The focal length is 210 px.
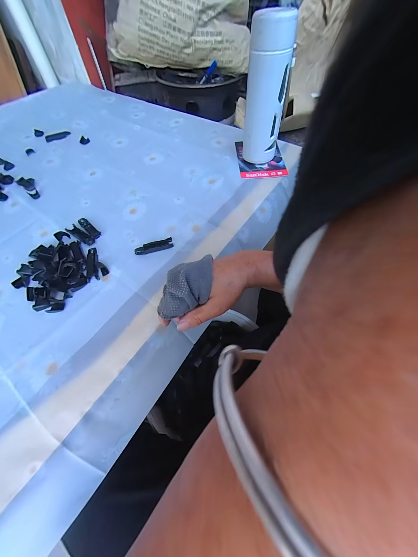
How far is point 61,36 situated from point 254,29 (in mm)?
799

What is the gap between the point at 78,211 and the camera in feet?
1.356

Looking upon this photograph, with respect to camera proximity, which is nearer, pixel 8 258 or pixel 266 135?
pixel 8 258

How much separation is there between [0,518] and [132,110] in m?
0.868

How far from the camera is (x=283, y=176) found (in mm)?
442

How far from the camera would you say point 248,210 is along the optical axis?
15.67 inches

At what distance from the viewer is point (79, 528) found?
23.2 centimetres

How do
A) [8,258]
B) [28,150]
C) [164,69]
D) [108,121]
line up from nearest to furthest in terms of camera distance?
1. [8,258]
2. [28,150]
3. [108,121]
4. [164,69]

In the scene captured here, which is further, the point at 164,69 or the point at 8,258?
the point at 164,69

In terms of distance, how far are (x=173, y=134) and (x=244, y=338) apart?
541 millimetres

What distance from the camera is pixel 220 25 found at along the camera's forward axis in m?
0.581

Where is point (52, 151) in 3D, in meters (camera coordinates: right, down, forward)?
(-0.402, -0.325, 0.543)

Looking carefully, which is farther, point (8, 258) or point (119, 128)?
point (119, 128)

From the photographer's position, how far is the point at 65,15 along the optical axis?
64.6cm

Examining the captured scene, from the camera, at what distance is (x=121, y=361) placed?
0.274 metres

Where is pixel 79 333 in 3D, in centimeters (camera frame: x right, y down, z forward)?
(-17.7, 7.5, 29.0)

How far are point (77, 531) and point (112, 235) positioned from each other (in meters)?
0.387

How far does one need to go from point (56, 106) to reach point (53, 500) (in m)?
0.914

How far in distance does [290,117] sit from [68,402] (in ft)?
2.469

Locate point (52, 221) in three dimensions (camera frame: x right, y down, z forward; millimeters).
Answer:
(-300, -109, 405)

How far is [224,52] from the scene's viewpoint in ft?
2.044

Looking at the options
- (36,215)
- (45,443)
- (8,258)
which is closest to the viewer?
(45,443)

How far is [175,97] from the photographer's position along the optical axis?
72.1 centimetres
